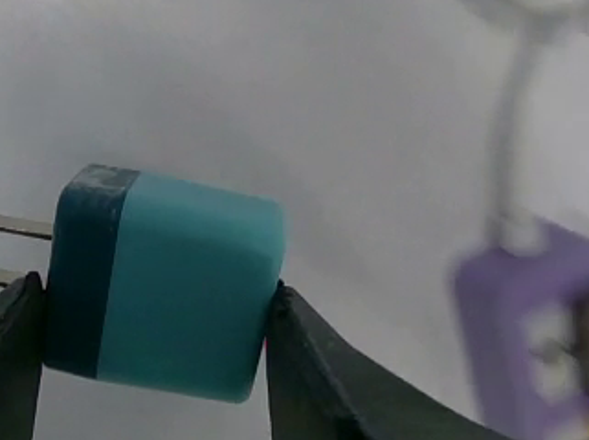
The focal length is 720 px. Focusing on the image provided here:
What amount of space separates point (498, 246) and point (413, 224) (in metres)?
0.035

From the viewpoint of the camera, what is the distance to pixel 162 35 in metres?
0.212

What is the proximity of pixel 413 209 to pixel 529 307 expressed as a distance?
1.94 inches

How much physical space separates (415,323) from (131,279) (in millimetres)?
160

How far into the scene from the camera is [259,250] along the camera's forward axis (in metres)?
0.137

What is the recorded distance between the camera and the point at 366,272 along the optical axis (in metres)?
0.260

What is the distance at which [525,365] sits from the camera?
0.839 feet

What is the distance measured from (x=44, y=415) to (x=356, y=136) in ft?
0.456

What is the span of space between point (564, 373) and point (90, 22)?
0.197 meters

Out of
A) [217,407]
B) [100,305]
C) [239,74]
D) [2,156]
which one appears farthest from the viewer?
[217,407]

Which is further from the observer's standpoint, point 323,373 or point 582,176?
point 582,176

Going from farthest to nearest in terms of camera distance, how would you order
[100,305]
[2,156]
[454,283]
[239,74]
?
[454,283]
[239,74]
[2,156]
[100,305]

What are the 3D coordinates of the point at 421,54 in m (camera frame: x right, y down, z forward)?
(0.041, -0.055, 0.246)

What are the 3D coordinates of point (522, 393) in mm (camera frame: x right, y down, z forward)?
(76, 59, 258)

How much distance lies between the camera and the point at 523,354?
0.834ft

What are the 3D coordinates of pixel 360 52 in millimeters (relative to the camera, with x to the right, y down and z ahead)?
(21, -54, 238)

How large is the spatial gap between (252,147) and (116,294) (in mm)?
107

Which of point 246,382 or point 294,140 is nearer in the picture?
point 246,382

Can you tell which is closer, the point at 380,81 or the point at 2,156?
the point at 2,156

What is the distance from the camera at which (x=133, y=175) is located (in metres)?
0.145

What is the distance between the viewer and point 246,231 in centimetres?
13.7

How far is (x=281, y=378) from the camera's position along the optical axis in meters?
0.123

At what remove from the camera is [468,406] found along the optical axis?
11.47 inches
